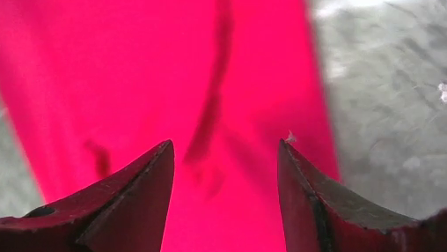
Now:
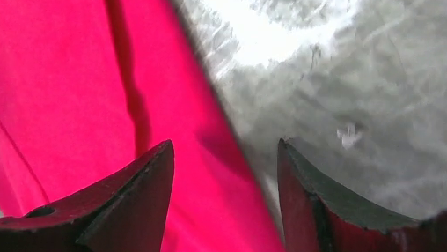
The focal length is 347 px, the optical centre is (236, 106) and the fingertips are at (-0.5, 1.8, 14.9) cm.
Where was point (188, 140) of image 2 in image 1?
[266, 78]
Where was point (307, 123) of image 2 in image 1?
[409, 74]
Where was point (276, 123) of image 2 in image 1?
[374, 70]
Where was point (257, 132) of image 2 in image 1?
[349, 77]
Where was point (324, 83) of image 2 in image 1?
[440, 34]
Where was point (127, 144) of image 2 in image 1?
[201, 69]
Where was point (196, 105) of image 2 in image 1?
[290, 41]
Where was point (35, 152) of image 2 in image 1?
[79, 73]
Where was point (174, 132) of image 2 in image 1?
[255, 66]
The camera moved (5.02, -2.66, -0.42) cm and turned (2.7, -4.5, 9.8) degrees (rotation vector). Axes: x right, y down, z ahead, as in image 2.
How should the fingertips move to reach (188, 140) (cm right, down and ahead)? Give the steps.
Same point in image 1: (266, 78)
Lens distortion: small
With the camera's turn undone = (266, 78) rotated by (-2.7, 4.5, -9.8) degrees = (290, 87)
Shift in x = 290 - 188 = 102 px
Pixels from centre = 290 - 236 = 54 px
Depth = (focal length * move right - pixels from centre * move ahead) / shift = (347 * 5.02 - 54 * (-0.42)) / 102 = (1741.94 - (-22.68)) / 102 = 1764.62 / 102 = 17.3 cm
Right of the camera = (x - centre x) * depth / focal length = (188 - 236) * 17.3 / 347 = -2.4 cm
Down from the camera = (y - centre y) * depth / focal length = (140 - 106) * 17.3 / 347 = 1.7 cm
From the fingertips = (right, down, depth) - fingertips = (-2.4, 1.7, 17.3) - (-0.5, 1.8, 14.9) = (-1.9, -0.1, 2.4) cm
Would the fingertips close on that exact spot? no
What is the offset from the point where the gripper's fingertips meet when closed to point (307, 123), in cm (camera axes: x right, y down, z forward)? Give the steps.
Same point in image 1: (409, 74)
Lens distortion: small
With the camera's turn undone = (409, 74) rotated by (-2.7, 4.5, -9.8) degrees = (436, 57)
Shift in x = 436 - 307 = 129 px
Pixels from centre = 436 - 236 = 200 px
Depth = (focal length * move right - pixels from centre * move ahead) / shift = (347 * 5.02 - 200 * (-0.42)) / 129 = (1741.94 - (-84)) / 129 = 1825.94 / 129 = 14.2 cm
Right of the camera = (x - centre x) * depth / focal length = (307 - 236) * 14.2 / 347 = 2.9 cm
Down from the camera = (y - centre y) * depth / focal length = (123 - 106) * 14.2 / 347 = 0.7 cm
From the fingertips = (right, down, depth) - fingertips = (2.9, 0.7, 14.2) - (-0.5, 1.8, 14.9) = (3.4, -1.1, -0.7) cm
Would the fingertips close on that exact spot? maybe
